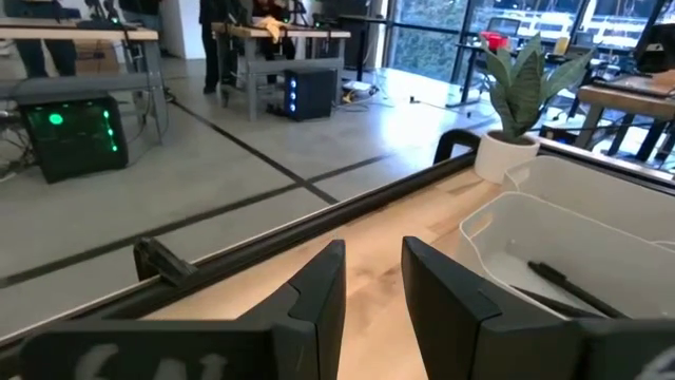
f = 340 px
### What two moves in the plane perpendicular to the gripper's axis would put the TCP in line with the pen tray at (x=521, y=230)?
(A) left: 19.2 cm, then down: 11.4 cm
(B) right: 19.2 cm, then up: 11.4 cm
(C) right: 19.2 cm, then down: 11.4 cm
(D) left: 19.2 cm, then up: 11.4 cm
(C) right: 19.2 cm, then down: 11.4 cm

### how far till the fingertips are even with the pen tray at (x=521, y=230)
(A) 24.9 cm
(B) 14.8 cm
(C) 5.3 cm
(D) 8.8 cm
(A) 24.9 cm

